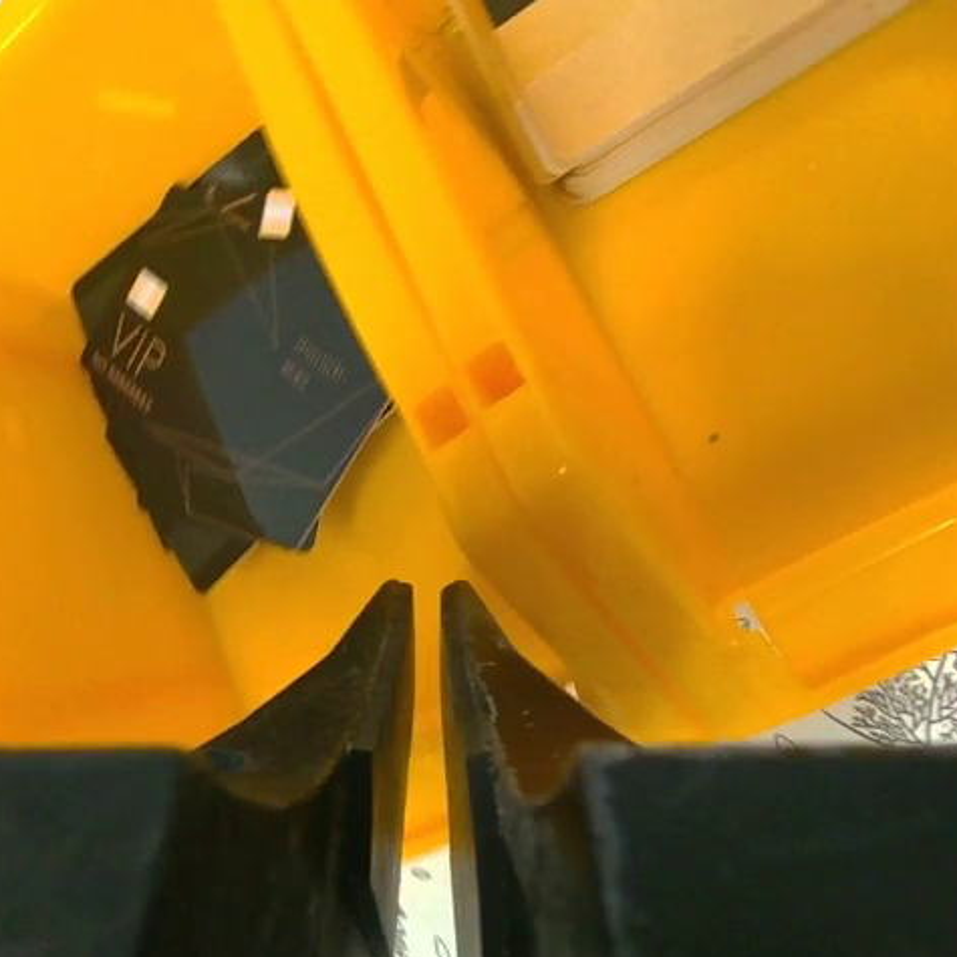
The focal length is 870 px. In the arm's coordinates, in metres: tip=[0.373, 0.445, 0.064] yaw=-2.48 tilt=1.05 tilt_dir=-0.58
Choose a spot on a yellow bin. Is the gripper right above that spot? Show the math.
Yellow bin: at (833, 393)
Spot straight below the gripper: (535, 593)
Gap right in the image ≈ 0.062 m
Gap up in the image ≈ 0.038 m
Image right, in the arm's axes = (cos(yaw), sin(yaw)) = (cos(-2.48), sin(-2.48)) = (-0.789, -0.614)
Image up, in the arm's axes = (-sin(yaw), cos(yaw)) = (0.614, -0.789)
Move = gap right × image right + gap up × image up = 0.062 × (-0.789, -0.614) + 0.038 × (0.614, -0.789) = (-0.026, -0.068) m
Target = tip + move = (0.373, 0.445) + (-0.026, -0.068) = (0.347, 0.377) m
Distance to move = √((-0.026)² + (-0.068)²) = 0.073 m
Lined up (within 0.02 m)? 0.073 ≥ 0.02, so no
